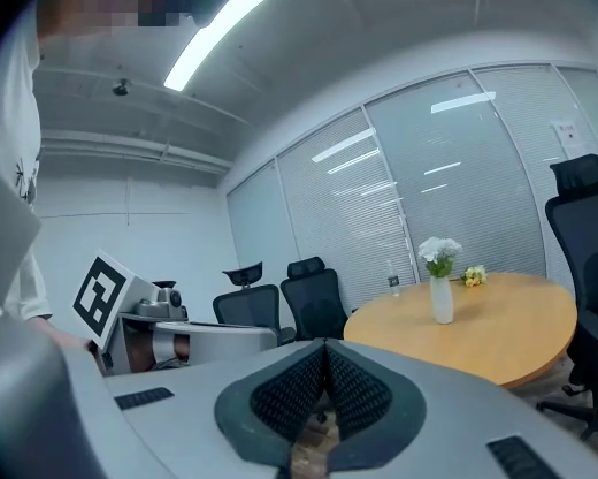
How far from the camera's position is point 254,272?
1.456 m

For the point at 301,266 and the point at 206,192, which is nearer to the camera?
the point at 301,266

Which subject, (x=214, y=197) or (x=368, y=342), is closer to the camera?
(x=368, y=342)

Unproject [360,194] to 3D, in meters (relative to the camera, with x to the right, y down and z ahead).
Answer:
(0.522, -0.399, 1.417)

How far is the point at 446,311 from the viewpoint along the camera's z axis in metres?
0.437

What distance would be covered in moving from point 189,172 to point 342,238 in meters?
2.562

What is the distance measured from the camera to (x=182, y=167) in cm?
243.8

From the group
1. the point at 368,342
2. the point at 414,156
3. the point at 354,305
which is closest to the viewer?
the point at 368,342

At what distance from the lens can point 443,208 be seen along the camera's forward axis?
102.2 cm

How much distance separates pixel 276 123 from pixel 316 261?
1.758 meters

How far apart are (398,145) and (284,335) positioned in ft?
5.404

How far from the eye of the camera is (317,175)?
5.464ft

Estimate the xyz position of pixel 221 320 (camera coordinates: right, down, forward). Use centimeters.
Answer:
(-60.4, 60.3, 120.9)

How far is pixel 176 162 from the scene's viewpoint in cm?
203.6

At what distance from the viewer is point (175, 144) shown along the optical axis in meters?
2.220

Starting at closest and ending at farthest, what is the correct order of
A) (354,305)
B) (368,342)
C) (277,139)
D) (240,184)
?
(368,342) → (354,305) → (277,139) → (240,184)

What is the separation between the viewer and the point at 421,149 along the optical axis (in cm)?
109.6

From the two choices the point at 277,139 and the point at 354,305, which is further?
the point at 277,139

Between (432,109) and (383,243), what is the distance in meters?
1.233

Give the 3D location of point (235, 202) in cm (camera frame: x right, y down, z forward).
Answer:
(-92.8, -54.3, 248.2)

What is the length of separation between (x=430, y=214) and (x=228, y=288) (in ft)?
8.076

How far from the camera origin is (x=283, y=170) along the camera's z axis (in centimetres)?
193.2

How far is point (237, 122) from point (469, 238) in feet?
10.757
